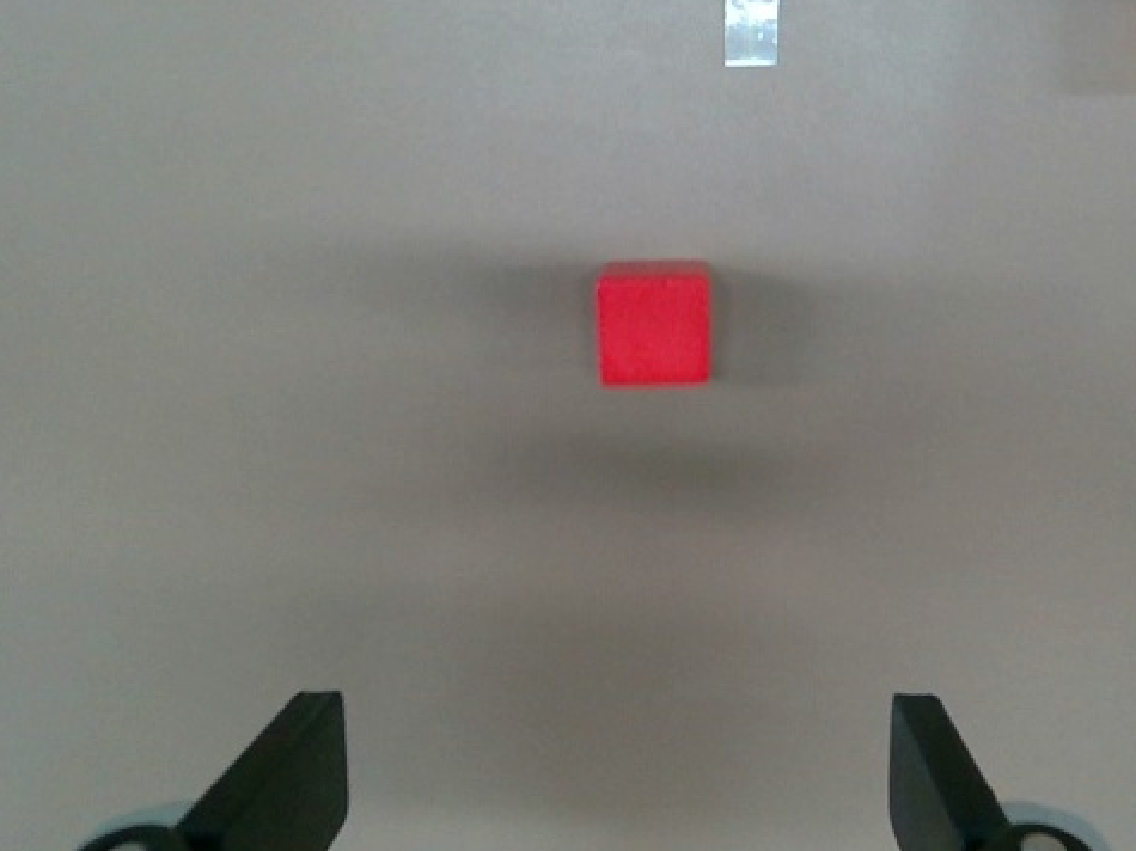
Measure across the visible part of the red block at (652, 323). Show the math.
True size ≈ 4.8 cm
Edge pixels: (599, 323), (711, 323)
Size in the image = 711 − 599 = 112 px
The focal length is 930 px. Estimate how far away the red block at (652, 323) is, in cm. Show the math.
Depth = focal length × true size / size in the image = 930 × 4.8 / 112 = 39.9 cm
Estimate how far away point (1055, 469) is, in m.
0.472
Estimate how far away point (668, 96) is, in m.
0.424
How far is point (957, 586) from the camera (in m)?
0.489
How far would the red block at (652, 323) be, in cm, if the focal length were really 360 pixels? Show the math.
Depth = focal length × true size / size in the image = 360 × 4.8 / 112 = 15.4 cm
